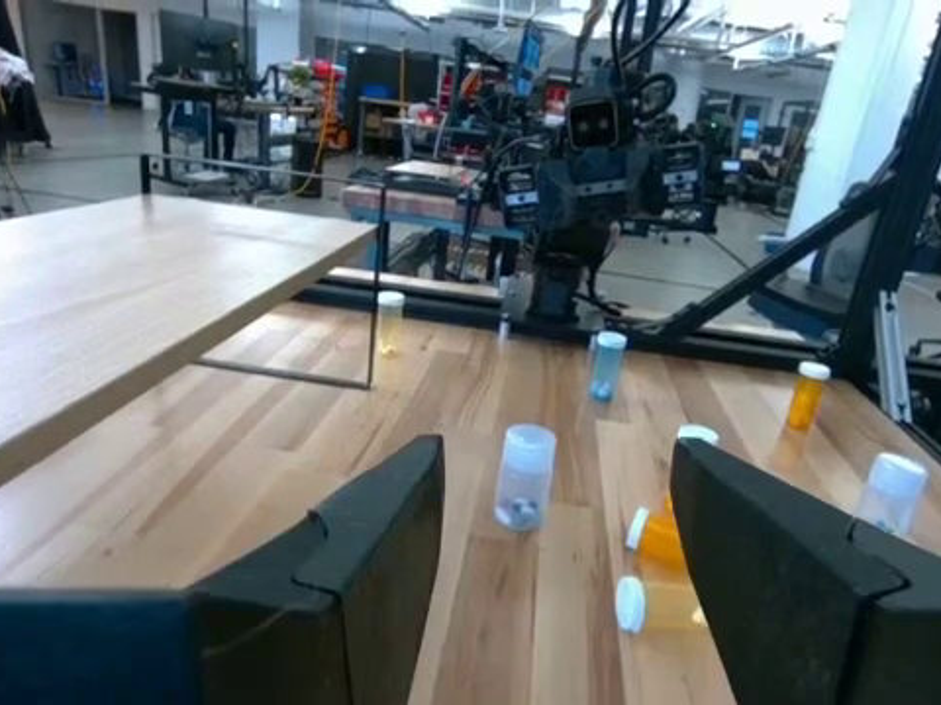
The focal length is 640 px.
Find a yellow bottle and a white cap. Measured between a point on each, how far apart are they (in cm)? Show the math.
Yellow bottle: at (814, 373), depth ≈ 58.1 cm
White cap: at (632, 596), depth ≈ 33.2 cm
Difference across the image ≈ 24.2 cm
Depth difference = 58.1 - 33.2 = 24.9 cm
Total distance = √(difference across the image² + depth difference²) = √(24.2² + 24.9²) = 34.7 cm
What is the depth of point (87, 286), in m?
0.30
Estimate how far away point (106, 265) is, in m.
0.33
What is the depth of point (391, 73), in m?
4.10
